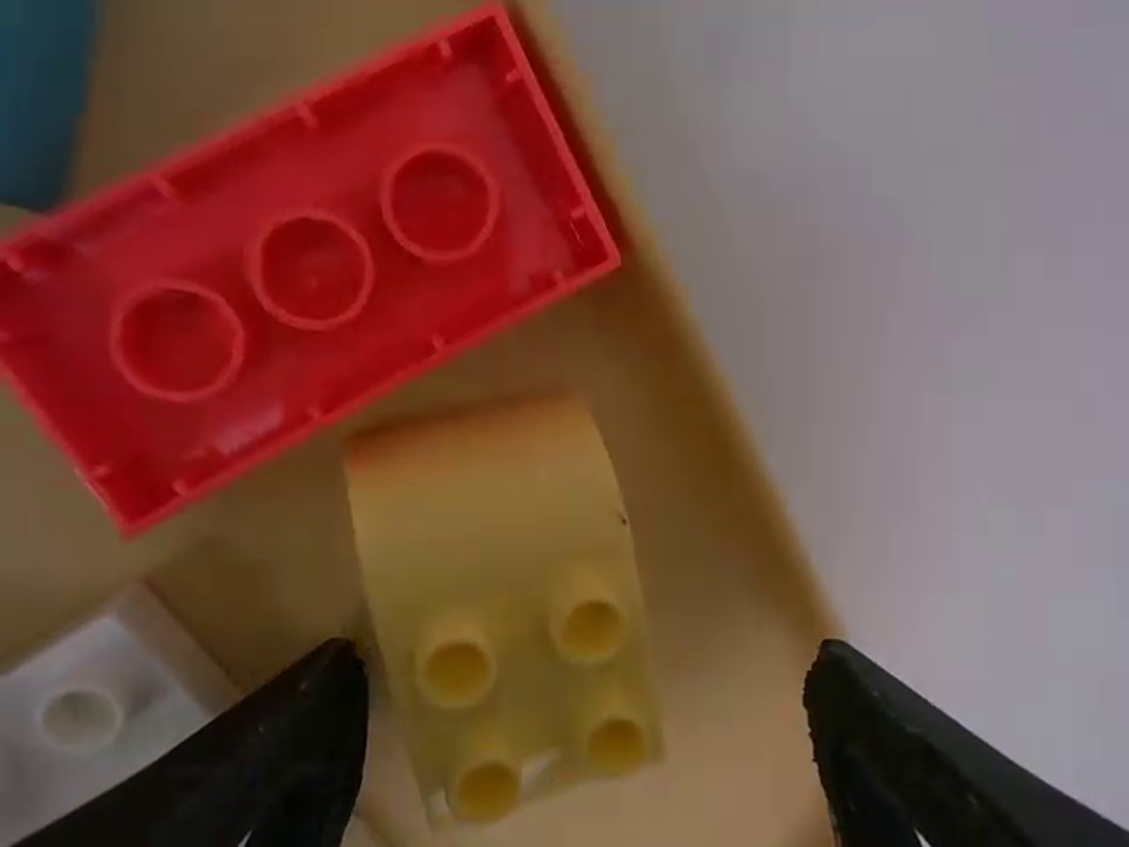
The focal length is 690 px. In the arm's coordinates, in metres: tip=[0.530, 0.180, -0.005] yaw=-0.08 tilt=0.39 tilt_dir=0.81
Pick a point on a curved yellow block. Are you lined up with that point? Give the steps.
Curved yellow block: at (491, 528)
Where the gripper would land: (583, 680)
Gap right in the image ≈ -0.013 m
Gap up in the image ≈ 0.025 m
Image right, in the arm's axes = (cos(yaw), sin(yaw)) = (cos(-0.08), sin(-0.08)) = (0.997, -0.080)
Image up, in the arm's axes = (-sin(yaw), cos(yaw)) = (0.080, 0.997)
Move = gap right · image right + gap up · image up = -0.013 · (0.997, -0.080) + 0.025 · (0.080, 0.997) = (-0.011, 0.026) m
New position = tip + move = (0.530, 0.180) + (-0.011, 0.026) = (0.519, 0.206) m
Distance to move = √((-0.011)² + 0.026²) = 0.028 m
Lined up (within 0.02 m)? 0.028 ≥ 0.02, so no
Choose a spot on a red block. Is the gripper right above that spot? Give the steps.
Red block: at (198, 316)
Where the gripper would land: (583, 680)
Gap right in the image ≈ -0.045 m
Gap up in the image ≈ 0.050 m
Image right, in the arm's axes = (cos(yaw), sin(yaw)) = (cos(-0.08), sin(-0.08)) = (0.997, -0.080)
Image up, in the arm's axes = (-sin(yaw), cos(yaw)) = (0.080, 0.997)
Move = gap right · image right + gap up · image up = -0.045 · (0.997, -0.080) + 0.050 · (0.080, 0.997) = (-0.041, 0.053) m
New position = tip + move = (0.530, 0.180) + (-0.041, 0.053) = (0.489, 0.233) m
Distance to move = √((-0.041)² + 0.053²) = 0.067 m
Lined up (within 0.02 m)? 0.067 ≥ 0.02, so no
